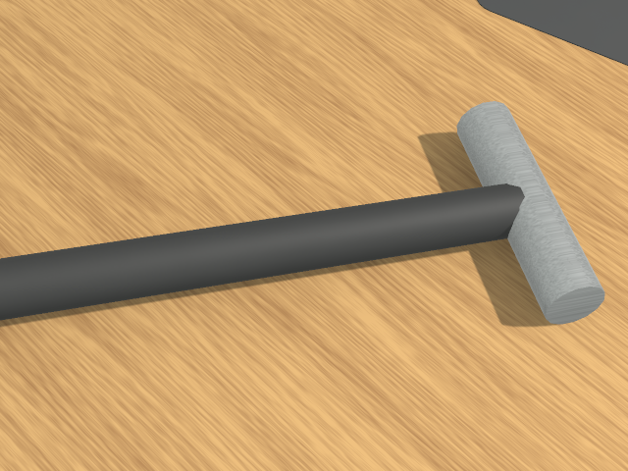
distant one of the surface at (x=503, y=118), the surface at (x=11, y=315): The surface at (x=503, y=118)
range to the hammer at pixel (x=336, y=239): 47 cm
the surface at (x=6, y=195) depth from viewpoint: 49 cm
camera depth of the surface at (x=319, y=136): 54 cm
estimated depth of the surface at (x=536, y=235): 48 cm
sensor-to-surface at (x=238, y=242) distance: 46 cm
